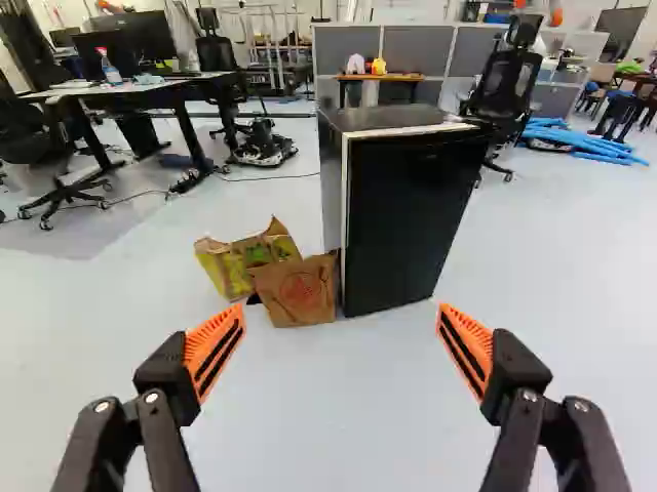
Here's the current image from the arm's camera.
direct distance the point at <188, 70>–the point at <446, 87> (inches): 112.5
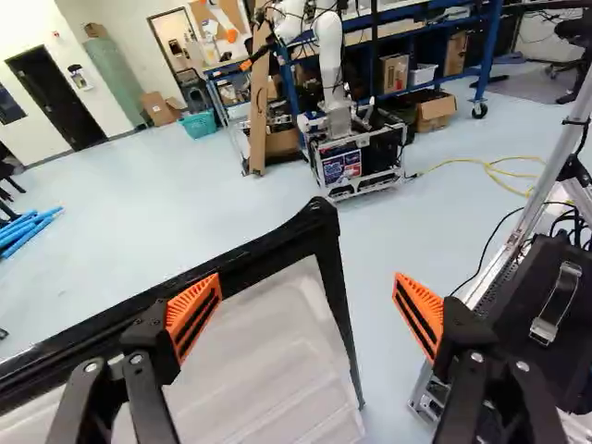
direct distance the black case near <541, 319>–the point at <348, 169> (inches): 47.4
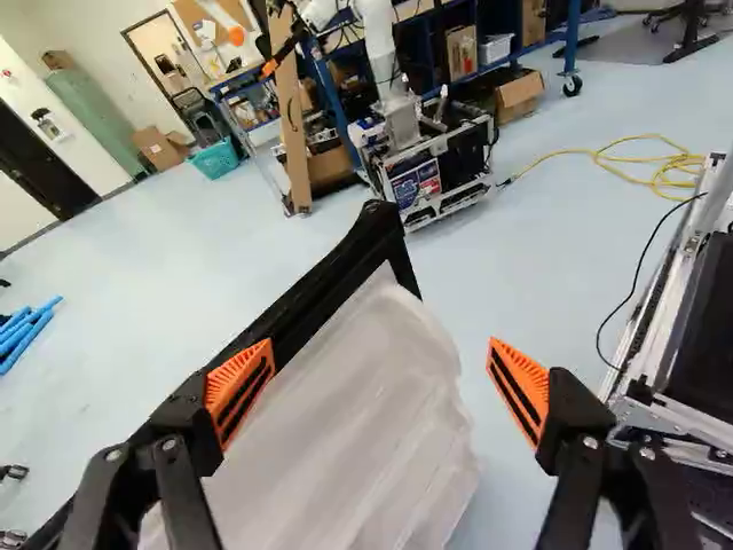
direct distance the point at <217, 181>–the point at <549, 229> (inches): 148.9
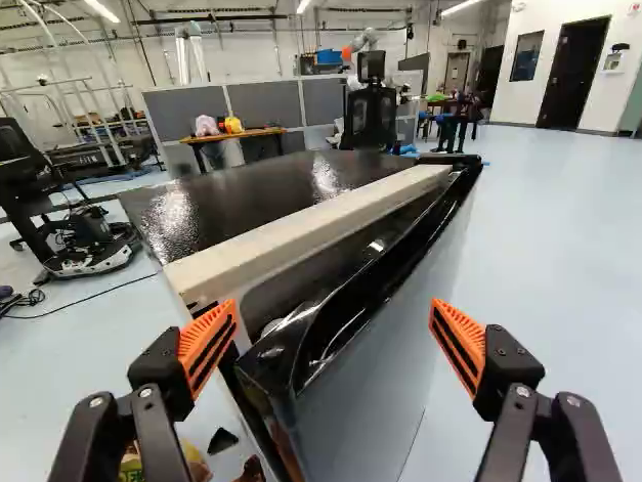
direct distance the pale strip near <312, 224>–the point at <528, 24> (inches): 338.9
